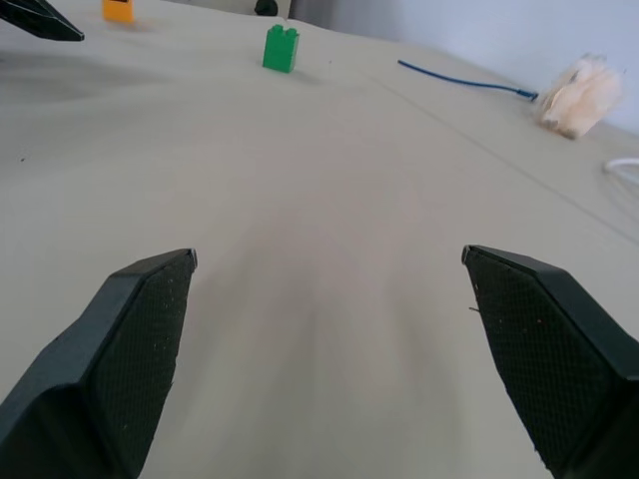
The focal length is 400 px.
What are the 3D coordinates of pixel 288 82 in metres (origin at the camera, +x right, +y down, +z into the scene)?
(-0.026, -0.162, 0.409)

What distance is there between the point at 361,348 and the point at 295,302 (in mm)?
31

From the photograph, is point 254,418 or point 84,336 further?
point 254,418

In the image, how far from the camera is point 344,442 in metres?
0.114

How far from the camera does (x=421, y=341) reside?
0.491ft

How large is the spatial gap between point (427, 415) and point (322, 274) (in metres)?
0.070

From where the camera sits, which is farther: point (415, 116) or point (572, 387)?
point (415, 116)

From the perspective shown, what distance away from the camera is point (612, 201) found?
1.092ft

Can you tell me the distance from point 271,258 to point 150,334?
0.101 m

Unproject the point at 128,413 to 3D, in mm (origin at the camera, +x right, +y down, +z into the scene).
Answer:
(-31, 29, 65)

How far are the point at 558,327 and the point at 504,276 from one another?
1.9cm

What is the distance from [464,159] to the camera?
34.1 cm

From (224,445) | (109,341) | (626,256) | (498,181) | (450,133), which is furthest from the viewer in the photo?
(450,133)

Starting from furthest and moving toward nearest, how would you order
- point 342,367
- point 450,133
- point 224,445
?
point 450,133
point 342,367
point 224,445

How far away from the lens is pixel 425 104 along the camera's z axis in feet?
1.539

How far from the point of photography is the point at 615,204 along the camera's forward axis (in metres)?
0.330

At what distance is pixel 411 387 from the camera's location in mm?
133

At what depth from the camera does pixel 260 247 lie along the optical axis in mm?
177

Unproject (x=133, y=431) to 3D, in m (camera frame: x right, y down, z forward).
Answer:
(-0.031, 0.033, 0.067)

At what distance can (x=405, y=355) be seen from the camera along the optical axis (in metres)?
0.144

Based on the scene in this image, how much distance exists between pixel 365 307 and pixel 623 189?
0.348 meters

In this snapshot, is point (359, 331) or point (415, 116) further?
point (415, 116)

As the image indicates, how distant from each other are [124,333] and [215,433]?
5.5 centimetres
